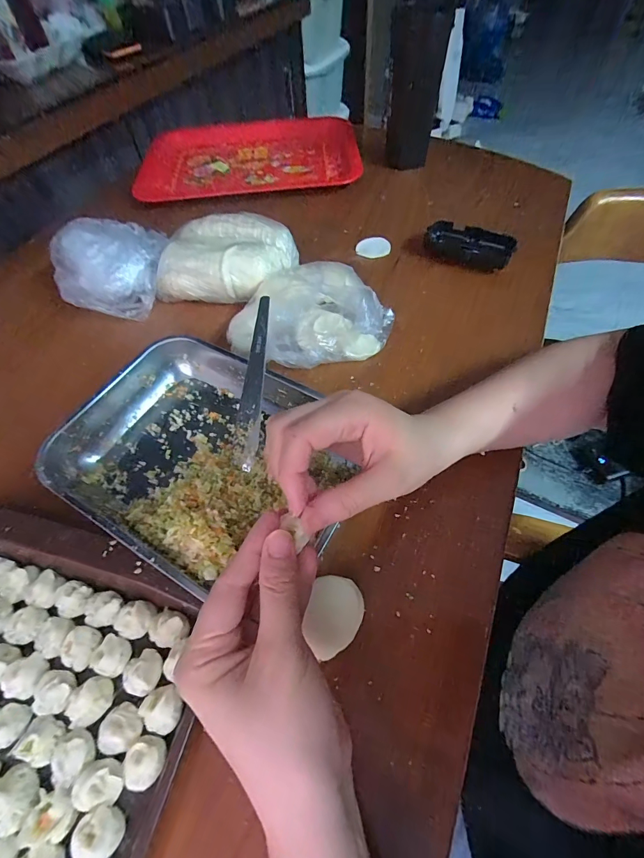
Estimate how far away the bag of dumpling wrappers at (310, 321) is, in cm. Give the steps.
Endpoints: (225, 337), (393, 312)
True size ≈ 18.5 cm
Apparent size = √((393 - 225)² + (337 - 312)²) = 170 px
Focal length ≈ 380 px
Depth = focal length · true size / apparent size = 380 · 18.5 / 170 = 41.4 cm
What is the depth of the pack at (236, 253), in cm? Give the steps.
Endpoints: (159, 260), (299, 260)
True size ≈ 17.5 cm
Apparent size = 299 - 159 = 140 px
Depth = focal length · true size / apparent size = 380 · 17.5 / 140 = 47.5 cm
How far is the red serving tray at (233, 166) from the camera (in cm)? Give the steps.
Endpoints: (139, 169), (359, 149)
True size ≈ 39.3 cm
Apparent size = √((359 - 139)² + (169 - 149)²) = 221 px
Depth = focal length · true size / apparent size = 380 · 39.3 / 221 = 67.6 cm
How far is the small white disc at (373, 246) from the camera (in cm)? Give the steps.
Endpoints: (354, 248), (391, 248)
True size ≈ 5.0 cm
Apparent size = 391 - 354 = 37 px
Depth = focal length · true size / apparent size = 380 · 5.0 / 37 = 51.4 cm
